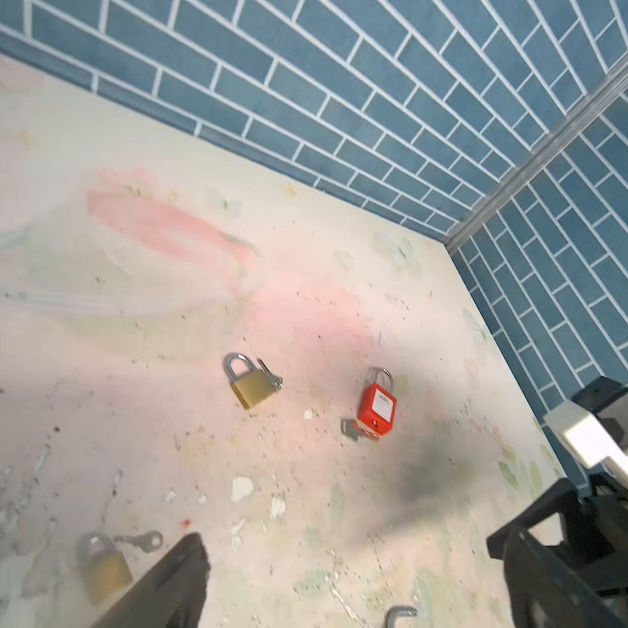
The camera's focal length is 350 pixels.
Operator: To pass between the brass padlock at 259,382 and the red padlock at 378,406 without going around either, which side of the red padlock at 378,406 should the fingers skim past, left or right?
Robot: Left
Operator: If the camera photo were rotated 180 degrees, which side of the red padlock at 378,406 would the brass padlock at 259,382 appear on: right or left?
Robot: Right
